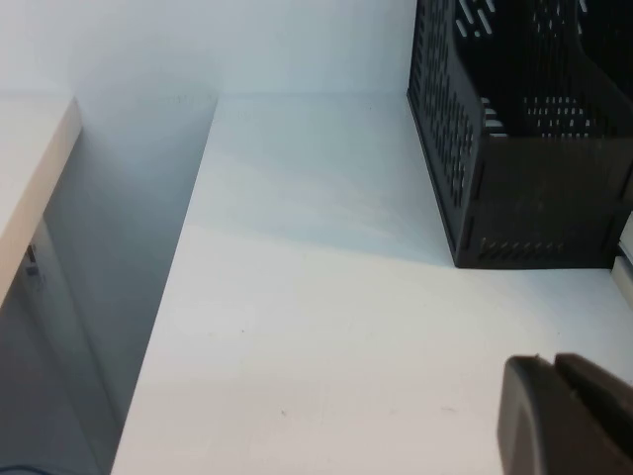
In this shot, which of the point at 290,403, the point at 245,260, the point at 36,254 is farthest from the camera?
the point at 36,254

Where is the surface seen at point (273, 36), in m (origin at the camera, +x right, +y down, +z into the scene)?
(-0.037, -0.199, 0.568)

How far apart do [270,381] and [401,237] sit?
15.3cm

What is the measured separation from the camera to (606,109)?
0.381 metres

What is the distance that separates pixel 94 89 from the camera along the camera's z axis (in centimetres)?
60.1

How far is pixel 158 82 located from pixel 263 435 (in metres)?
0.418

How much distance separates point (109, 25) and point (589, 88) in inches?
16.49

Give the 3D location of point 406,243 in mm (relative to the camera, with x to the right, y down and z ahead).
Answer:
(65, -1, 412)

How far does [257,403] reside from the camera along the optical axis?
1.004ft

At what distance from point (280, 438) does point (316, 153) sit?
282mm

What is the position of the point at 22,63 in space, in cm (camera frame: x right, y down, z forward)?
(-28.2, -17.7, 58.4)

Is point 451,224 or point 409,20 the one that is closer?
point 451,224

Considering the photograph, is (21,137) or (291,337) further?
(21,137)

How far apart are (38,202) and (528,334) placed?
39.7 centimetres

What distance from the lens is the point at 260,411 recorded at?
0.991 feet

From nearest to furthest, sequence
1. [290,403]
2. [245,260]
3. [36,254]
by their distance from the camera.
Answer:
[290,403] → [245,260] → [36,254]

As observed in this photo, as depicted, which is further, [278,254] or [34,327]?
[34,327]

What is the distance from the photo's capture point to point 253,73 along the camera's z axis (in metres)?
0.591

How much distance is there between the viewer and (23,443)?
94.7 centimetres

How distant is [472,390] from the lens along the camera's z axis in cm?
31.2

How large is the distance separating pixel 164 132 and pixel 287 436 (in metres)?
0.426

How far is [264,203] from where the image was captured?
452 mm

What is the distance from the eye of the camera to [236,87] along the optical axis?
60.0 centimetres
